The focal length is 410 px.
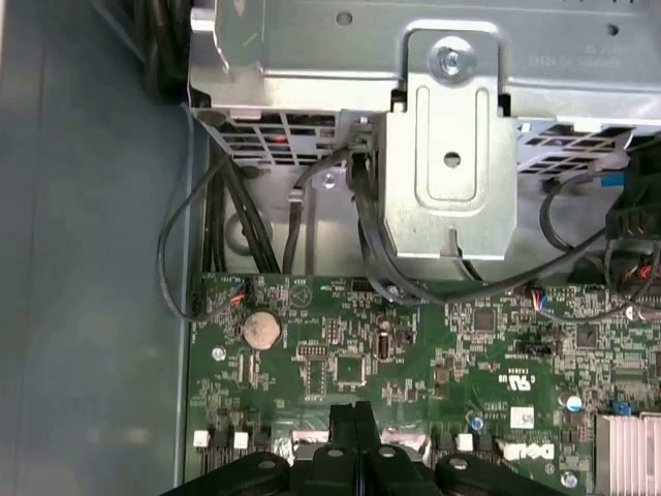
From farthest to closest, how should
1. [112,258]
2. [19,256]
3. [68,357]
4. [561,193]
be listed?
[561,193], [112,258], [68,357], [19,256]

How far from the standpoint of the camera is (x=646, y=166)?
0.568ft

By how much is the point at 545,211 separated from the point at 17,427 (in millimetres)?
234

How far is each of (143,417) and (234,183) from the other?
5.05 inches

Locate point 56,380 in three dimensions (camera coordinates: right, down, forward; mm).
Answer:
(-73, 34, 109)

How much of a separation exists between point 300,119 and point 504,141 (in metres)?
0.077

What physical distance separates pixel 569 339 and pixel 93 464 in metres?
0.232

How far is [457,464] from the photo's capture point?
98mm

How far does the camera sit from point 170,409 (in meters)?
0.208

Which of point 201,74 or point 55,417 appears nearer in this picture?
point 55,417

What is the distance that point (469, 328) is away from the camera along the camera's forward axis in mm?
227

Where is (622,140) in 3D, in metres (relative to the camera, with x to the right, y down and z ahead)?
(0.119, -0.045, 0.164)

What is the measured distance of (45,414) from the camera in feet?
0.346

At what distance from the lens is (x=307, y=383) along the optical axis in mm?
225

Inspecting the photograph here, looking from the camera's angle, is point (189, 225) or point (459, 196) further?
point (189, 225)

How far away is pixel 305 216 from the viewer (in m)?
0.245

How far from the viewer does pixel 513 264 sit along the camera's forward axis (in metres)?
0.241

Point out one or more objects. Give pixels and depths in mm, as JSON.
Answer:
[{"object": "grey metal bracket", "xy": [450, 154], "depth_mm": 150}]
